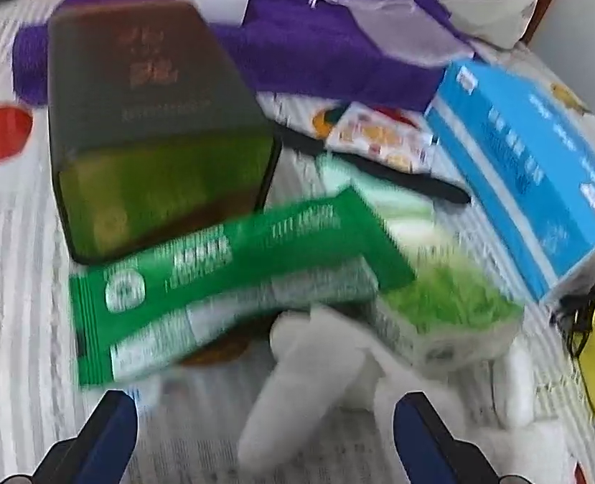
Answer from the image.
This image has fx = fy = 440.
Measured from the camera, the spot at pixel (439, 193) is 23.7 cm away.
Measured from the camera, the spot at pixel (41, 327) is 14.3 cm away.
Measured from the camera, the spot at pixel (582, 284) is 21.9 cm away.
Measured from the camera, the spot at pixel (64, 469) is 7.1 cm away.
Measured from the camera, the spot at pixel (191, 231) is 17.5 cm away.
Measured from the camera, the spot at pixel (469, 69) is 25.8 cm away.
